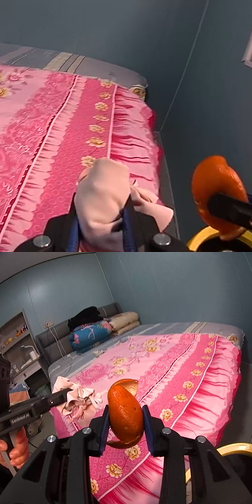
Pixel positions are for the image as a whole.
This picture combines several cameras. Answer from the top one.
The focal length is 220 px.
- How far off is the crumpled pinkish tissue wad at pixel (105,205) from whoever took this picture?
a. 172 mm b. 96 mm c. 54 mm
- b
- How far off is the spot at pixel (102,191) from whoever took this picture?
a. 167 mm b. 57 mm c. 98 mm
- c
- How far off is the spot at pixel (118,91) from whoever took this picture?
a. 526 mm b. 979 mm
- b
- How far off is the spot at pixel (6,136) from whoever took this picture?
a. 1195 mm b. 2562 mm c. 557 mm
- c
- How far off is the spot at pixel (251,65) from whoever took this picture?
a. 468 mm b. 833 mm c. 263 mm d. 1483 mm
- b
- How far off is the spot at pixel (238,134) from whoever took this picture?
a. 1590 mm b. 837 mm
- b
